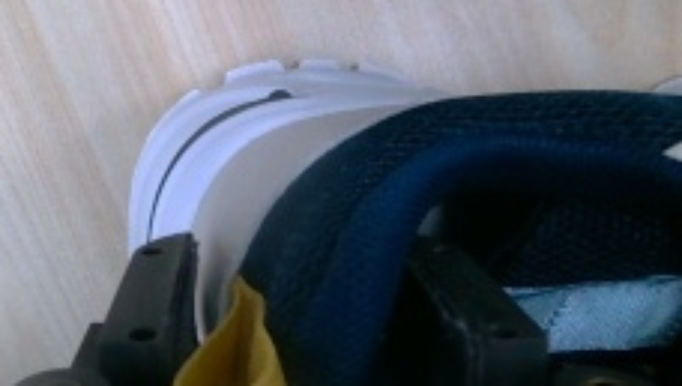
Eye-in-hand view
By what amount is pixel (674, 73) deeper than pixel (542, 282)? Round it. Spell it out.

seven centimetres

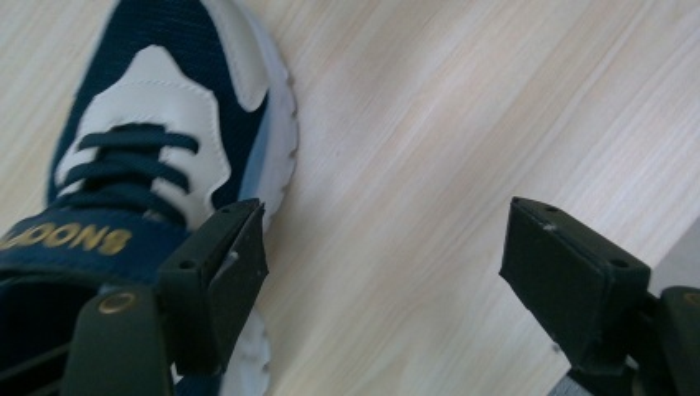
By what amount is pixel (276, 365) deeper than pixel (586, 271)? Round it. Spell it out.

twelve centimetres

